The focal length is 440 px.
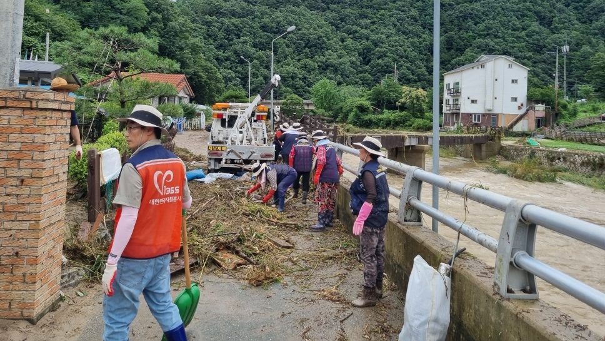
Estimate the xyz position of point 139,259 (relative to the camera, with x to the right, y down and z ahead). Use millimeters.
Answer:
(-1082, 594, 2926)

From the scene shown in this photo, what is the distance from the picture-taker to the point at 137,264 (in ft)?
9.59

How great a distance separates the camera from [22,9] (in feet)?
13.9

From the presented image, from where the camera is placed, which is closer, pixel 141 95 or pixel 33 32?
pixel 141 95

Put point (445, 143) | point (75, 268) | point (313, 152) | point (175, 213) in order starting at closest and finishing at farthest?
point (175, 213), point (75, 268), point (313, 152), point (445, 143)

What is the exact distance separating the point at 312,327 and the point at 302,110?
143 ft

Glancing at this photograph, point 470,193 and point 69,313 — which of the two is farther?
point 69,313

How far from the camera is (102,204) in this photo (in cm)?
591

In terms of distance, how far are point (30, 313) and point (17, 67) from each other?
7.52 feet

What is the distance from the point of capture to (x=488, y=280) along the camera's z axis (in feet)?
10.2

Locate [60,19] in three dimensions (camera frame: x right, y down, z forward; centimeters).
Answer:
(-2238, -1398, 4069)

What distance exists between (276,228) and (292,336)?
3.73 m

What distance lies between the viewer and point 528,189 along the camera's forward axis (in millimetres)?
22172

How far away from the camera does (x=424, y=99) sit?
56.7 m

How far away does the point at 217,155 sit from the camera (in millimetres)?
12992

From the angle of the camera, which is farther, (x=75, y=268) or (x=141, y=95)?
(x=141, y=95)

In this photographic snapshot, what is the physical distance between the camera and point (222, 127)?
1512 cm

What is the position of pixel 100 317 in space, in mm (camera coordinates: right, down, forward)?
(-1858, 1354, 4059)

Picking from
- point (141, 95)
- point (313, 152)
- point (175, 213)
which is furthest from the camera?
point (141, 95)

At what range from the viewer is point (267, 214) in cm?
818

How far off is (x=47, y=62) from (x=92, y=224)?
2009cm

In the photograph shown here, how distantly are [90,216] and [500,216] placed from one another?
41.7 feet

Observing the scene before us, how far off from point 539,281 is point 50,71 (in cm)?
2087
